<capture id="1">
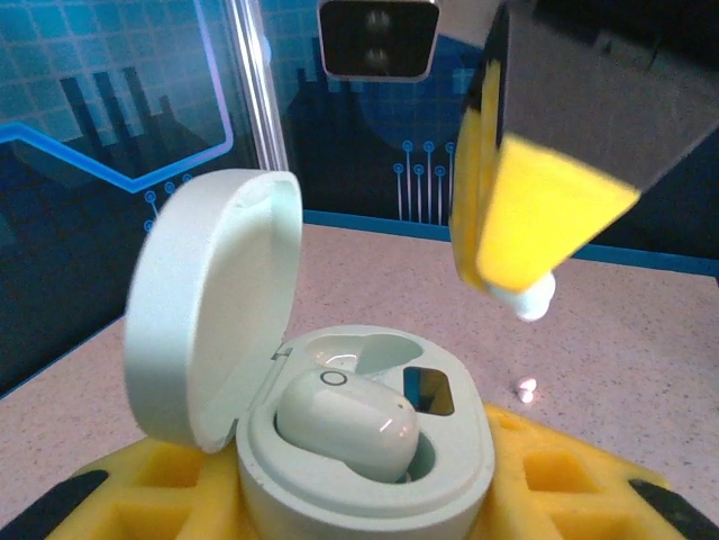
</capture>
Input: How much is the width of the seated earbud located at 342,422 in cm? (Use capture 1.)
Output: 1.2 centimetres.
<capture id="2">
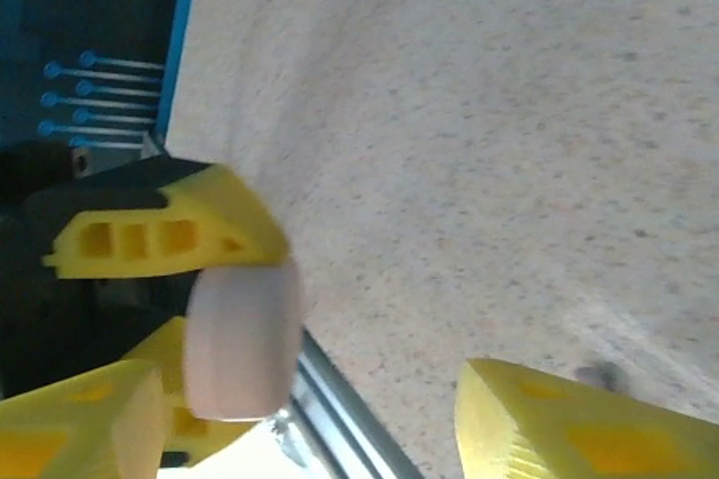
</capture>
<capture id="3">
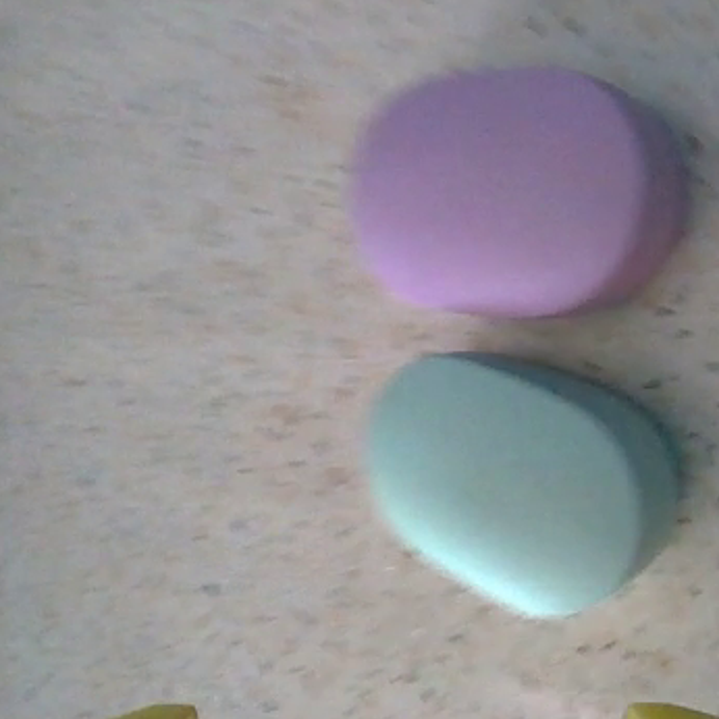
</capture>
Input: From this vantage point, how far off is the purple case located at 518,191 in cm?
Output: 13.1 centimetres.
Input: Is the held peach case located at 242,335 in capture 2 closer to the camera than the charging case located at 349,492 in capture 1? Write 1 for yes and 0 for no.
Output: 0
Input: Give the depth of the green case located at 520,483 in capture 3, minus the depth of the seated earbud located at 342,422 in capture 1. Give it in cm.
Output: 8.2 centimetres.
